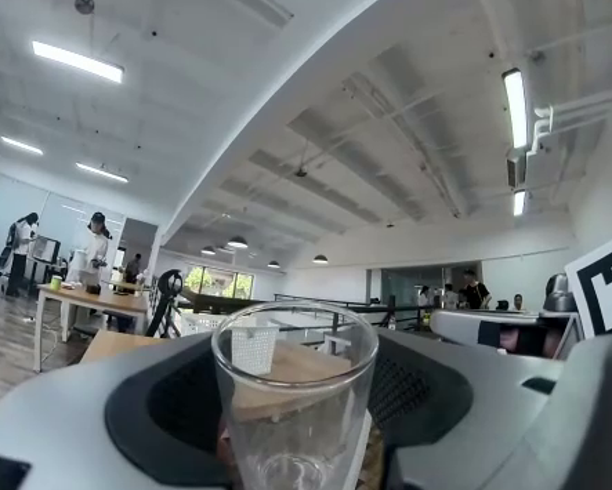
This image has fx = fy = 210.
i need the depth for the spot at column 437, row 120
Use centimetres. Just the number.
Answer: 253
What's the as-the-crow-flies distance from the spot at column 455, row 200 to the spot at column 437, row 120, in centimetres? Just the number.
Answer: 266
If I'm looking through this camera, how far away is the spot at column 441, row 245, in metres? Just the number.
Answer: 5.76
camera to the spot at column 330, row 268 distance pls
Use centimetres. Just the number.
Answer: 820
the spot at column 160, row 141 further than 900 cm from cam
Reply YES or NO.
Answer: NO
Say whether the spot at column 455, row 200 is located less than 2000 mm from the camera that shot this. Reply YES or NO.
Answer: NO
